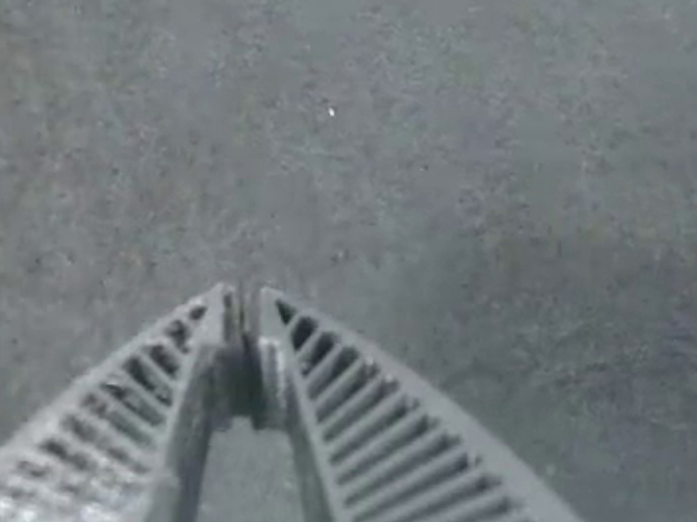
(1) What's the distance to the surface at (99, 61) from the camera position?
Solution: Estimated at 21.2 centimeters.
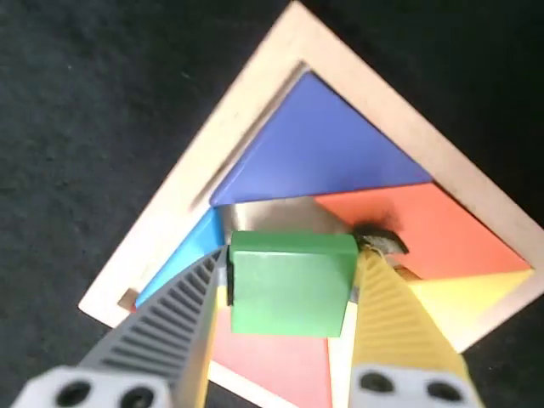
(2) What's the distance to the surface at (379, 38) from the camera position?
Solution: Estimated at 9.7 centimeters.
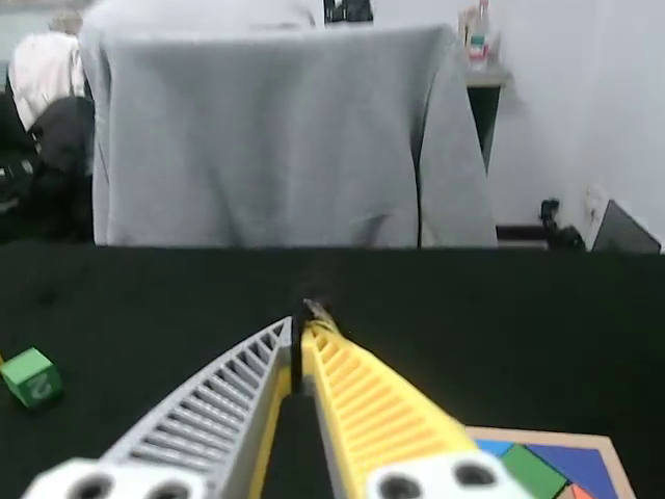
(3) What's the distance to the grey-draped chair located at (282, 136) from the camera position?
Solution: Estimated at 65.8 centimeters.
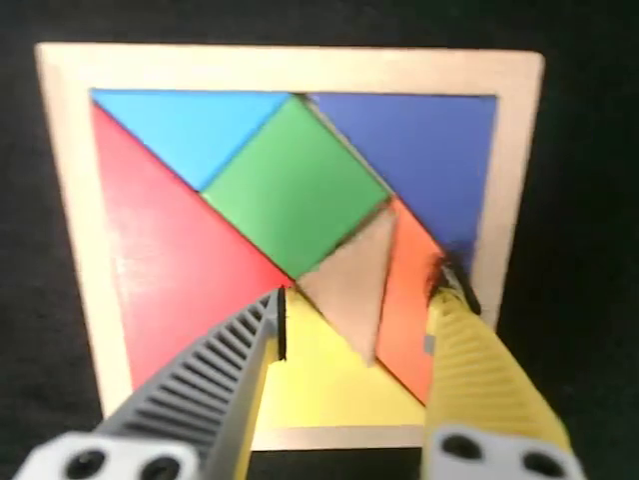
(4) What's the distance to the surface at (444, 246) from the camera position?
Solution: Estimated at 12.5 centimeters.
